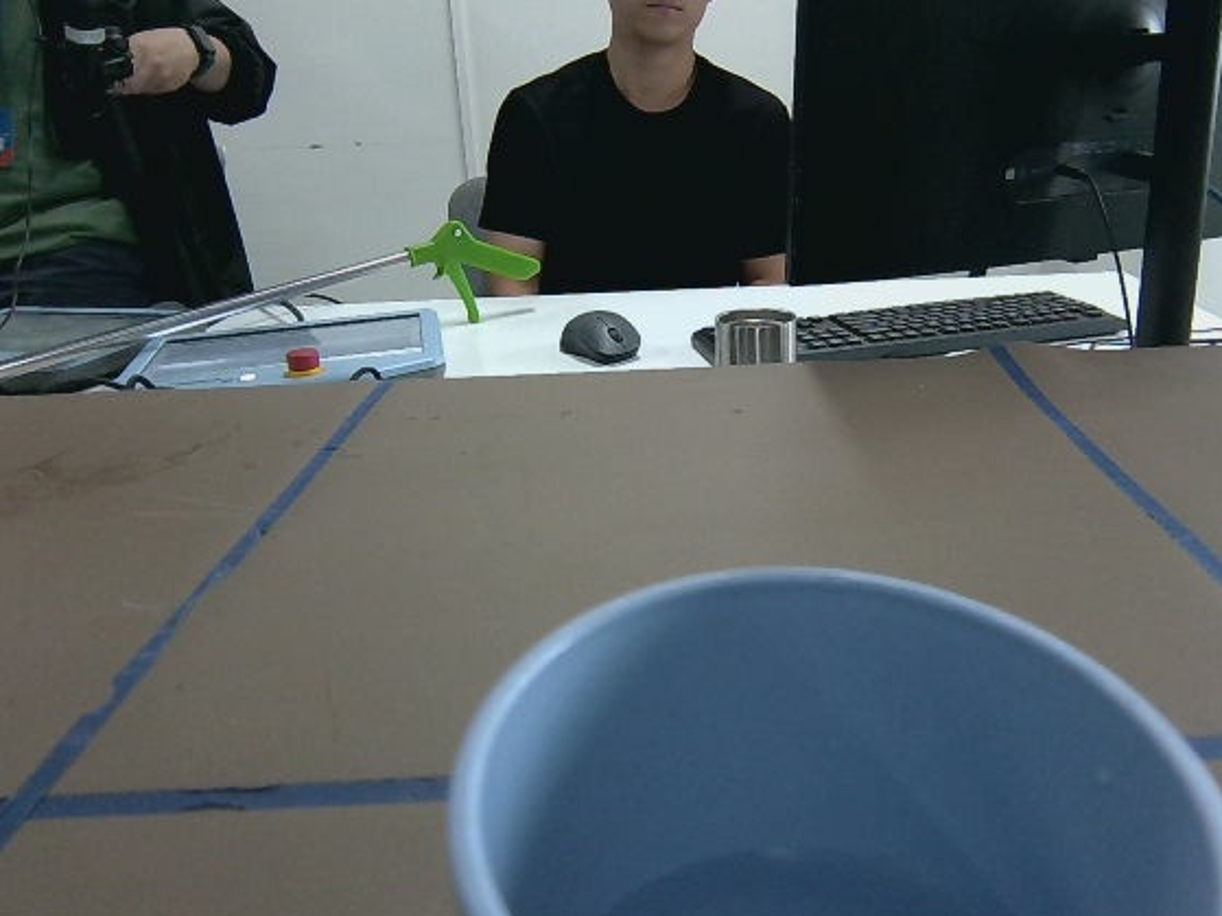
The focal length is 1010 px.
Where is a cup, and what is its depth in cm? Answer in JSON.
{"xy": [755, 764], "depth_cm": 14.8}
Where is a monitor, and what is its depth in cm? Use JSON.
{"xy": [984, 55], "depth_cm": 70.6}
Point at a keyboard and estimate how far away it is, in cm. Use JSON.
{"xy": [914, 329], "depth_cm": 105.0}
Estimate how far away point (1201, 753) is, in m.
0.29
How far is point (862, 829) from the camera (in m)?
0.15
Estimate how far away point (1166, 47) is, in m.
0.70
